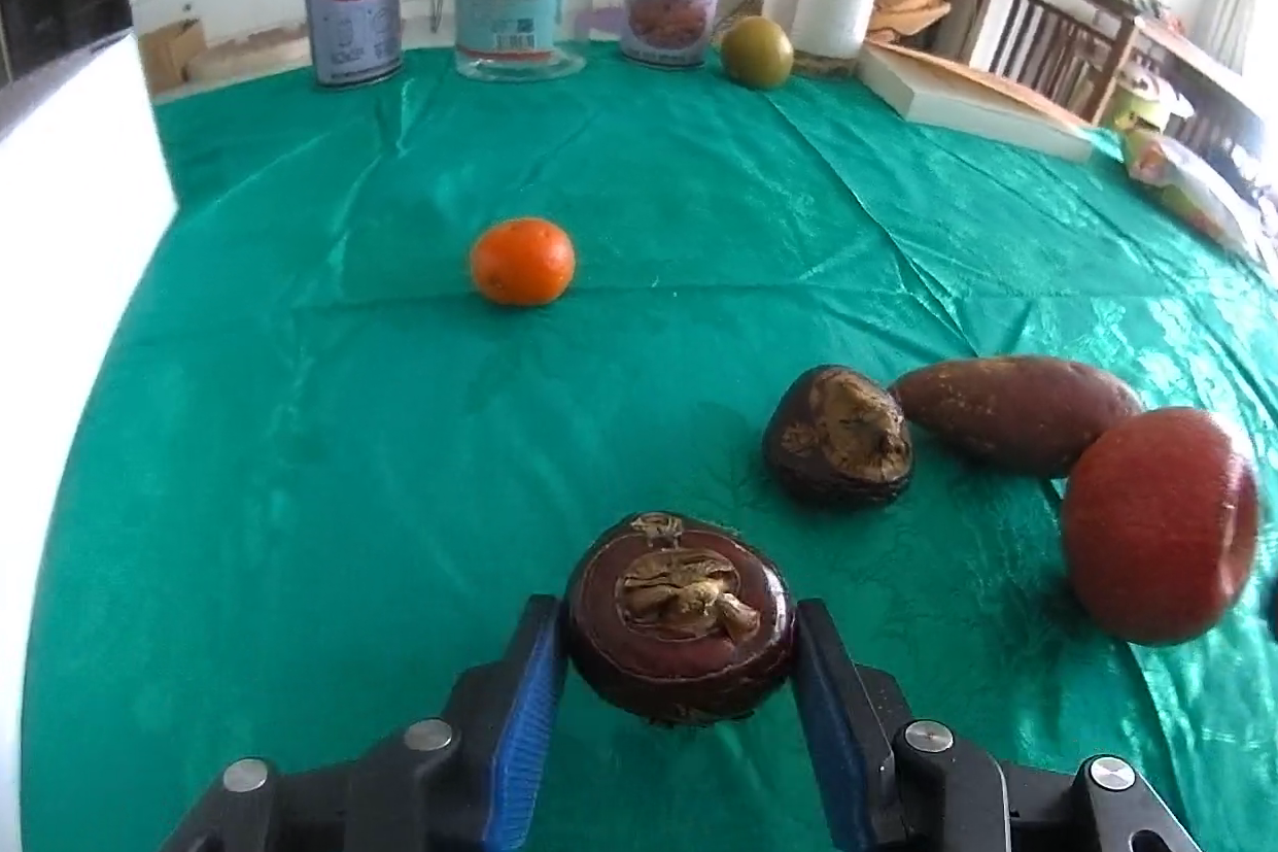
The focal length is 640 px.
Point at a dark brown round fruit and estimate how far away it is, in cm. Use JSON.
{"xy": [680, 641], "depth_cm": 10.4}
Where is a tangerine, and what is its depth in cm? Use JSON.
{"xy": [523, 262], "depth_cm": 19.1}
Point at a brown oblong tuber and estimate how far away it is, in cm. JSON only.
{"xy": [1017, 409], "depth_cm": 17.0}
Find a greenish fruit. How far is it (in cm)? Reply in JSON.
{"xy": [757, 50], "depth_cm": 35.2}
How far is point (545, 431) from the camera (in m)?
0.176
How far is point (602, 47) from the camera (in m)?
0.400
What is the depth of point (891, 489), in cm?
16.1
